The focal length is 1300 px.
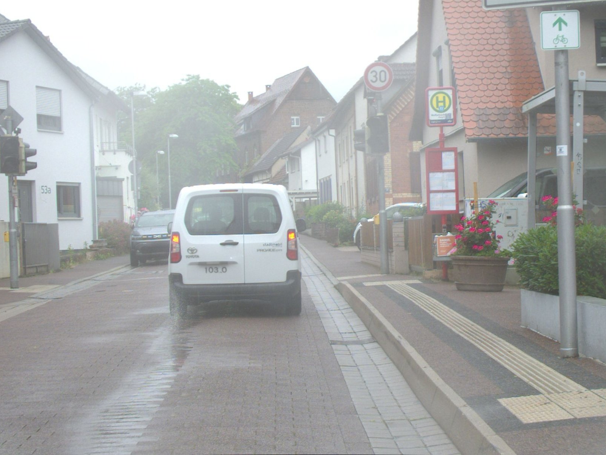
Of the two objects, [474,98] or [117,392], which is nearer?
[117,392]

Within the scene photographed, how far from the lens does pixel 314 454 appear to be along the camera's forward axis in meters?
7.81

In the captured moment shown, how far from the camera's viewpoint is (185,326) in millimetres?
16169

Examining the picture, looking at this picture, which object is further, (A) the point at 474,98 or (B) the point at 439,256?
(A) the point at 474,98

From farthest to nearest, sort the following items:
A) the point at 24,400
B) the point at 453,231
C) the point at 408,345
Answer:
1. the point at 453,231
2. the point at 408,345
3. the point at 24,400

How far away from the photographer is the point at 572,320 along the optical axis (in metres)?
10.7

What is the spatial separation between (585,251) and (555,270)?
0.32 m

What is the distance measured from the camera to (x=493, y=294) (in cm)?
1732

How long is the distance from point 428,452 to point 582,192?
5.99 metres

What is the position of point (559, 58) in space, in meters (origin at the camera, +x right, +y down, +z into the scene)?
(5.04, -3.28, 25.45)

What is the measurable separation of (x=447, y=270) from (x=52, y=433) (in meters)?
13.3

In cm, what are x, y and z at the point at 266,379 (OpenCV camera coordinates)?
(-32, 131, 1126)

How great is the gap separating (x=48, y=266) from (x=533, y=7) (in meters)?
25.7

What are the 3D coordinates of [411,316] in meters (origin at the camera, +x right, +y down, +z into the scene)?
(1.24, 1.00, 14.78)

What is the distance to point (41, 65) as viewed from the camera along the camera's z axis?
138 feet

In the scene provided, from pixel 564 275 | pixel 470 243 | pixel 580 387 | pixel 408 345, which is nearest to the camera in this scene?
pixel 580 387

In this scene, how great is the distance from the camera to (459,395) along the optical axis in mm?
8809

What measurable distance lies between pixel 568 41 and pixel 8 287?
12.1 m

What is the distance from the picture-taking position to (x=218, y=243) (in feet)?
54.5

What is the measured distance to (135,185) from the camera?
2506 inches

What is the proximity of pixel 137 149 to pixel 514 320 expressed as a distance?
51764 millimetres

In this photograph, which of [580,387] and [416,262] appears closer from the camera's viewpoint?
[580,387]

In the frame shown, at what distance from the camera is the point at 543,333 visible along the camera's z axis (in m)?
12.1
